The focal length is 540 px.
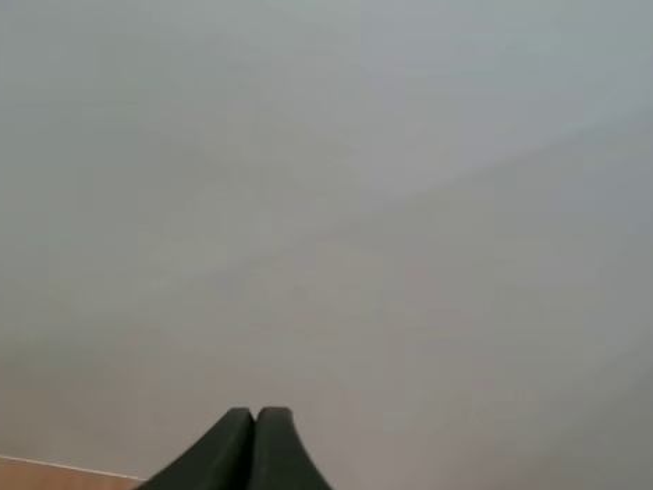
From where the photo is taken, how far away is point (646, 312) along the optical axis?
385 mm

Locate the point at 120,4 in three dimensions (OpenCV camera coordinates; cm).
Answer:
(-10.5, -12.3, 28.2)

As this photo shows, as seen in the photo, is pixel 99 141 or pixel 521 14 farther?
pixel 99 141

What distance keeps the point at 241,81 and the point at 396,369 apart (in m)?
0.249

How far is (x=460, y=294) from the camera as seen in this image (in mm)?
382

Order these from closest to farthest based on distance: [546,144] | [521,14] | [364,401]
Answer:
[521,14]
[546,144]
[364,401]

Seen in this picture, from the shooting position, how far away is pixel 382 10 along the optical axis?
28.0 cm

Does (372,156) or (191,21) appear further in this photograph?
(372,156)

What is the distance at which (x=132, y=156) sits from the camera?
33.1 centimetres

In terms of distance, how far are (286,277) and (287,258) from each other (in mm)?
17

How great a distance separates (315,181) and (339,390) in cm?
19.5

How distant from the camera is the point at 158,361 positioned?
43.5 cm

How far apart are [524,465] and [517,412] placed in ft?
0.272

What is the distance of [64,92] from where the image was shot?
1.017 ft

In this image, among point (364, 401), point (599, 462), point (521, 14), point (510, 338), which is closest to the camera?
point (521, 14)

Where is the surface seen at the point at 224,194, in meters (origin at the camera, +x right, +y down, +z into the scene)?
(-0.064, -0.032, 0.344)

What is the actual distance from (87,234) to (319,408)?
236mm

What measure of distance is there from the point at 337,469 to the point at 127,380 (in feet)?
0.715

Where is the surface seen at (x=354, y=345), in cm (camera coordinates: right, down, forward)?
(2.2, 7.9, 41.5)

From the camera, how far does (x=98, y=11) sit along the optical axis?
0.933 ft

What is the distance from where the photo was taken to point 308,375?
1.433ft

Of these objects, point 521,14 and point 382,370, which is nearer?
point 521,14

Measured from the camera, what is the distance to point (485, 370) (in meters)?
0.425
